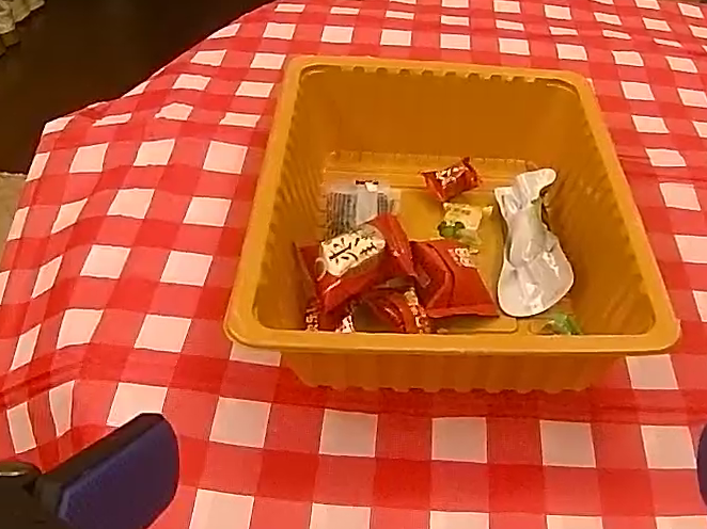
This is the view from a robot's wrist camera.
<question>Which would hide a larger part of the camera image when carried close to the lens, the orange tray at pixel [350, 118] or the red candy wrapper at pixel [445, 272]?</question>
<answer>the orange tray</answer>
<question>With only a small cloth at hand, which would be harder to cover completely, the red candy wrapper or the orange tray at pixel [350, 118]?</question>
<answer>the orange tray</answer>
